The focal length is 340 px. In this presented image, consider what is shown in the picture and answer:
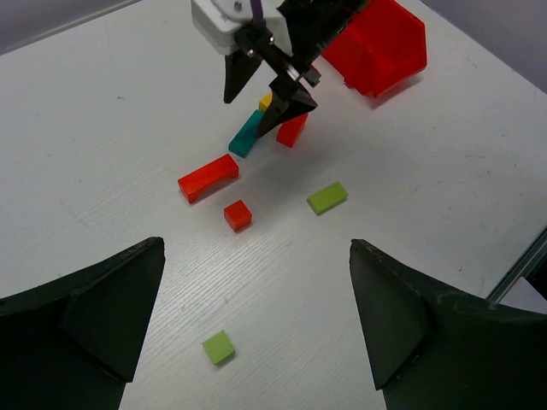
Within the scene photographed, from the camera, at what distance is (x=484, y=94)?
0.57 metres

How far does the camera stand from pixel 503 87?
578 mm

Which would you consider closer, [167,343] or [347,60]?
[167,343]

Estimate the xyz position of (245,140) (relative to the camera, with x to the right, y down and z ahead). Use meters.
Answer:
(-0.029, -0.093, 0.462)

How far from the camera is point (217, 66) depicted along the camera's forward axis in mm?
527

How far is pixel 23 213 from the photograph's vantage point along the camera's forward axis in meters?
0.40

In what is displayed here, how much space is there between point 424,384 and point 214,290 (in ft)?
1.08

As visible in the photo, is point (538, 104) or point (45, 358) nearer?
point (45, 358)

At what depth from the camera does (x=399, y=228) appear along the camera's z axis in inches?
17.45

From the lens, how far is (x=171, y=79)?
19.95 inches

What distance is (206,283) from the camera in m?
0.39

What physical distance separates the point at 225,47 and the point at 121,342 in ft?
0.68

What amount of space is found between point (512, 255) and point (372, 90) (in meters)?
0.31

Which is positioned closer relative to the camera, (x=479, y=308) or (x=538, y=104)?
(x=479, y=308)

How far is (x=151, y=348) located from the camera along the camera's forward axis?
0.35 meters

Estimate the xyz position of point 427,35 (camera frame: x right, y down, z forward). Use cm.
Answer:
(29.7, -31.9, 61.3)

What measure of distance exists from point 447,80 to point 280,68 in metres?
0.42

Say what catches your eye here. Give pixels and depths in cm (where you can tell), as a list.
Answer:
- red plastic tray [377,47]
- red cube [238,215]: 40.2 cm
- long red bar [207,178]: 41.8 cm
- small green cube [218,346]: 34.2 cm
- teal bar [245,135]: 46.5 cm
- flat green block [327,197]: 44.0 cm
